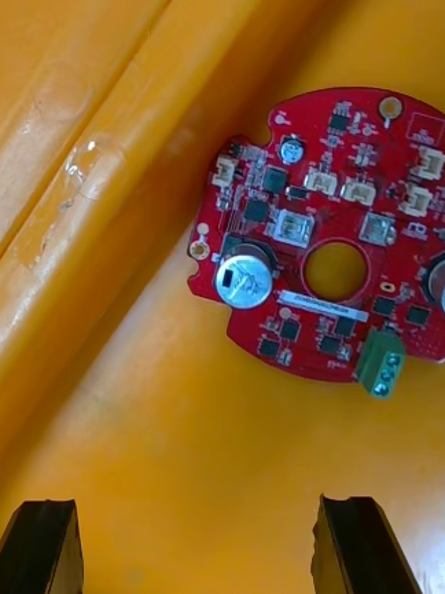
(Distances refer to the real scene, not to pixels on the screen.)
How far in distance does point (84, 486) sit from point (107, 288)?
78 mm

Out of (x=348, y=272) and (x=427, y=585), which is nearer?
(x=348, y=272)

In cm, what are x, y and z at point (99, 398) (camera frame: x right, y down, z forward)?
(-4.2, 3.4, 18.4)

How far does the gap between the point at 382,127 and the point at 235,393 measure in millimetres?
95

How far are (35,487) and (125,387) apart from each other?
0.164 feet

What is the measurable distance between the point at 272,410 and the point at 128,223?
0.289 feet

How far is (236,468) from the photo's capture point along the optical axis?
18.8cm

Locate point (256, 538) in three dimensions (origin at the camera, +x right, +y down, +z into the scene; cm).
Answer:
(1.1, 8.3, 19.2)

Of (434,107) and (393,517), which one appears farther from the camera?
(393,517)

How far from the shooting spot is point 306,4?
14.7cm

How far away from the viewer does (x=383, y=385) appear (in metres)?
0.164

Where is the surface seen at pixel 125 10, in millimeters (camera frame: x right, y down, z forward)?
(-19, -57, 102)

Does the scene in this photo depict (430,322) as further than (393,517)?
No

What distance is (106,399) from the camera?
0.184 metres

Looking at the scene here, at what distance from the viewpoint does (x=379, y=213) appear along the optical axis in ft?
0.522

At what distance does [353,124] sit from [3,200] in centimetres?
9.8

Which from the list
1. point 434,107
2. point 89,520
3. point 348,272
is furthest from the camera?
point 89,520

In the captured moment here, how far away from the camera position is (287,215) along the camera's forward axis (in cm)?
16.2

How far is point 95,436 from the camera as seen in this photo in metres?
0.187

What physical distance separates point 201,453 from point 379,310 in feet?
0.250

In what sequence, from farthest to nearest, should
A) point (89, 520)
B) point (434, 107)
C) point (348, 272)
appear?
point (89, 520)
point (348, 272)
point (434, 107)

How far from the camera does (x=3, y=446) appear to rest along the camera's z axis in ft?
0.575

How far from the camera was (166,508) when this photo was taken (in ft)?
0.626
